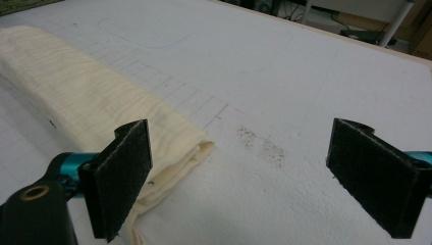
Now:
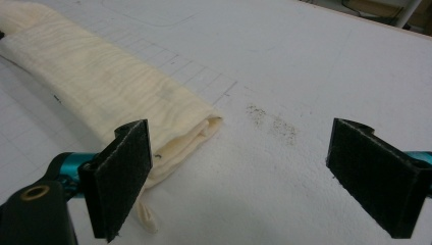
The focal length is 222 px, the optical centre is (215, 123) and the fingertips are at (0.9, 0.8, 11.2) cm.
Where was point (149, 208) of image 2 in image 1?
[141, 235]
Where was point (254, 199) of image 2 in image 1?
[244, 223]
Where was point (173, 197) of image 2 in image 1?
[166, 222]
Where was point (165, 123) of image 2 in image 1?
[159, 150]
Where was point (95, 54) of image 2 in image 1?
[94, 80]
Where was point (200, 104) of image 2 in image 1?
[192, 130]
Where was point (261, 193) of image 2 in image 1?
[251, 216]
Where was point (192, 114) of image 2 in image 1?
[184, 141]
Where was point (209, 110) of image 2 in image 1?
[200, 136]
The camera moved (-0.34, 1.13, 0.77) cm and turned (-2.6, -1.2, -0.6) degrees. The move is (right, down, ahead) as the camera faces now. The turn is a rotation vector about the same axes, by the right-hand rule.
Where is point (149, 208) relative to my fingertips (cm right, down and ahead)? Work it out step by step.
In image 1: (141, 235)
Lens distortion: small
Corrected for the turn = (141, 235) rotated by (2.6, 1.2, 0.6) degrees = (147, 221)
Shift in y = 221 - 208 = 13 px
Pixels from centre = 221 - 123 = 98 px
Depth = (focal length · move down - pixels from centre · move ahead) / shift = (222 · 1.13 - 98 · 0.77) / 13 = (250.86 - 75.46) / 13 = 175.4 / 13 = 13.5 cm
Right of the camera = (x - centre x) · depth / focal length = (149 - 215) · 13.5 / 222 = -4.0 cm
Down from the camera = (y - centre y) · depth / focal length = (208 - 123) · 13.5 / 222 = 5.2 cm
Offset = (right, down, depth) - fingertips = (-4.0, 5.2, 13.5) - (0.9, 0.8, 11.2) = (-4.9, 4.4, 2.3) cm
Would closing now pinch that exact spot? no
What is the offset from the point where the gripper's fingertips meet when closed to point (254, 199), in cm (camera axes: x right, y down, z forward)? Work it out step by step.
In image 1: (244, 223)
Lens distortion: small
Corrected for the turn = (244, 223) rotated by (2.6, 1.2, 0.6) degrees = (247, 212)
Shift in y = 212 - 199 = 13 px
Pixels from centre = 212 - 123 = 89 px
Depth = (focal length · move down - pixels from centre · move ahead) / shift = (222 · 1.13 - 89 · 0.77) / 13 = (250.86 - 68.53) / 13 = 182.33 / 13 = 14.0 cm
Right of the camera = (x - centre x) · depth / focal length = (254 - 215) · 14.0 / 222 = 2.5 cm
Down from the camera = (y - centre y) · depth / focal length = (199 - 123) · 14.0 / 222 = 4.8 cm
Offset = (right, down, depth) - fingertips = (2.5, 4.8, 14.0) - (0.9, 0.8, 11.2) = (1.6, 4.0, 2.8) cm
Would closing now pinch that exact spot? no
